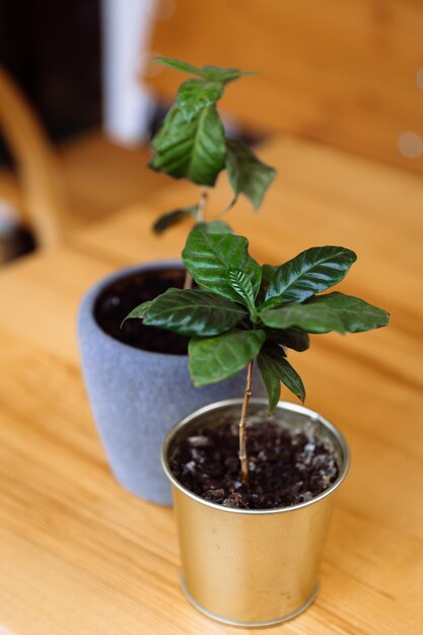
Give me the depth of the gray ceramic pot at (139, 396). Answer: roughly 0.837 m
Report the depth value at the gold metal pot at (248, 539). Answer: roughly 0.752 m
please estimate depth for the plant stem at (243, 427) Answer: roughly 0.768 m
how much further back is pixel (103, 417) compared to pixel (236, 262) Answer: roughly 0.133 m
Pixel (396, 500): less than 2 m from camera? True or false? Answer: true
